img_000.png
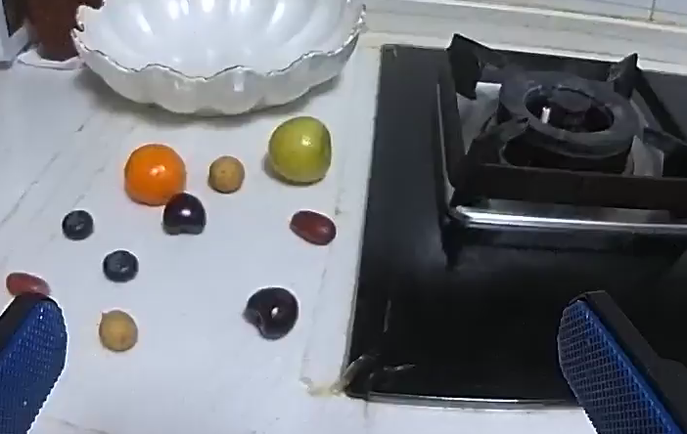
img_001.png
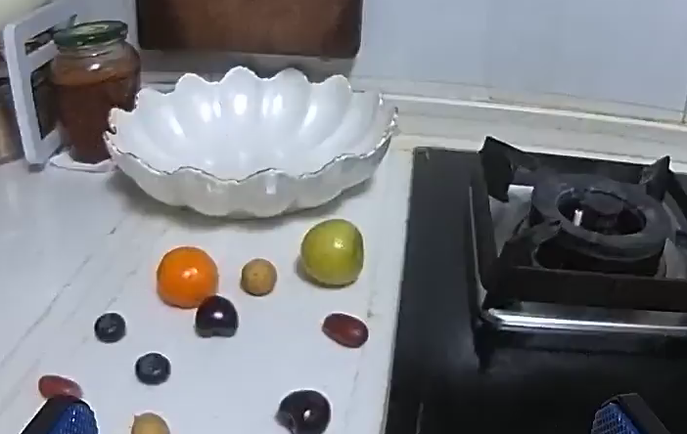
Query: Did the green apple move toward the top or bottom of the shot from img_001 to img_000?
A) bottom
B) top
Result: B
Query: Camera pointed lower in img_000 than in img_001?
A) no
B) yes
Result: B
